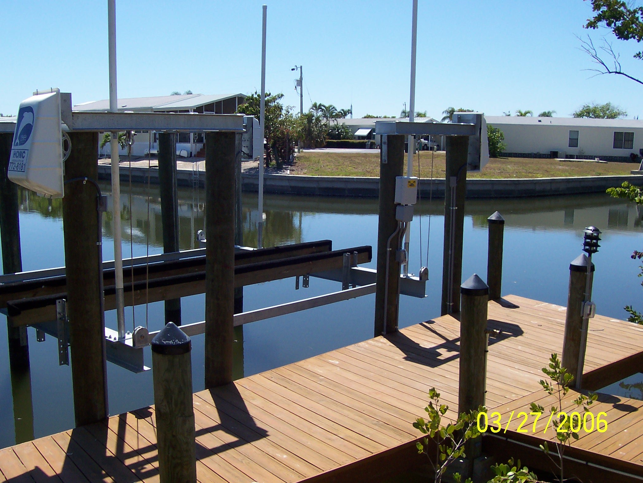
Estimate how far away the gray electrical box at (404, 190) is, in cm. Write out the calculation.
Opposite edges: (406, 176), (406, 204)
Physical size ≈ 26.6 cm
Size in pixels = 204 - 176 = 28 px
Focal length ≈ 630 px
Distance from the camera = focal length × physical size / size in pixels = 630 × 26.6 / 28 = 598.5 cm
